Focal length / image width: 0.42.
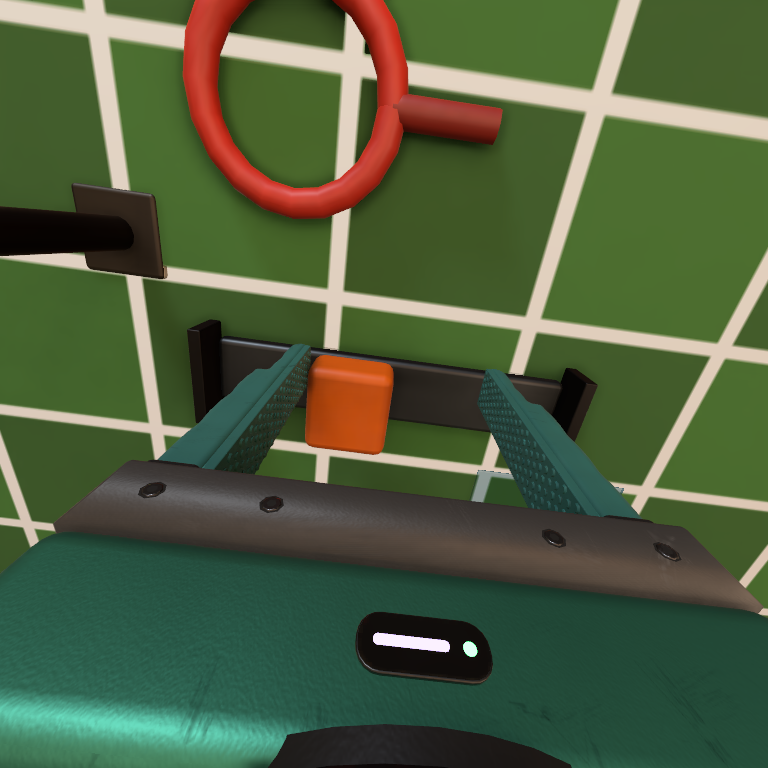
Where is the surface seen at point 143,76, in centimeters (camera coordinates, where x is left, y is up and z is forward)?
(12.8, 16.4, 18.3)

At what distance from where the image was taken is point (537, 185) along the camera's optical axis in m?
0.20

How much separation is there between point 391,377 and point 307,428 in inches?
2.37

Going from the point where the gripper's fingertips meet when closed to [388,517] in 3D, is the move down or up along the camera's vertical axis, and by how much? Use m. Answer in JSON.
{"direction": "down", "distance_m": 0.033}

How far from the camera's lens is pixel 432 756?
0.114 feet

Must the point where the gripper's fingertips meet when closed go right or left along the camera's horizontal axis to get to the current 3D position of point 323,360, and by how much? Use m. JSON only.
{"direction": "left", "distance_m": 0.044}

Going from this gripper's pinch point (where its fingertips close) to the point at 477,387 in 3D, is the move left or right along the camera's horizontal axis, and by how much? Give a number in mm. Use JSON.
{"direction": "right", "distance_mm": 58}

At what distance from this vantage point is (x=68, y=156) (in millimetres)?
199

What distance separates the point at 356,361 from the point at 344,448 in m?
0.05

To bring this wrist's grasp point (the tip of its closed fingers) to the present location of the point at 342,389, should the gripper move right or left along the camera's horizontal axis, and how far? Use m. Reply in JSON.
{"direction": "left", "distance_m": 0.031}

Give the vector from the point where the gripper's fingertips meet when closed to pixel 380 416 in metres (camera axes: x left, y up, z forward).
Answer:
(0.009, -0.024, -0.005)

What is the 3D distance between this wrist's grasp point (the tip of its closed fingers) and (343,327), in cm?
5.4

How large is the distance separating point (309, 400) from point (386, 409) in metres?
0.04

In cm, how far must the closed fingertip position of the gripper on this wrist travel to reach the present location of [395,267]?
6.9

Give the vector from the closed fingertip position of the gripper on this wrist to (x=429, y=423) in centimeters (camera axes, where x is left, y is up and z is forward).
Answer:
(-2.6, -3.4, 4.4)

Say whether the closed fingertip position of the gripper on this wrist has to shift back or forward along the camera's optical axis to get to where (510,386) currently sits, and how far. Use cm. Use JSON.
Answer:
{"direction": "back", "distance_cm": 2.7}

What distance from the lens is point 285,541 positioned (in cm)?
6.2

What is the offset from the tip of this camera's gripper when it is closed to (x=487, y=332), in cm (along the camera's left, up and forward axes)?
(-6.2, 3.0, 2.4)

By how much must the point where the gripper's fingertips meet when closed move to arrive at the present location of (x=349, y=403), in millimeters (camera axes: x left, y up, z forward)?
(27, -16, -8)

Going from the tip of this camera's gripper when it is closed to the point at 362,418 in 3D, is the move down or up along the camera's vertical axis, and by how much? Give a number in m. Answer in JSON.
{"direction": "down", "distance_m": 0.026}
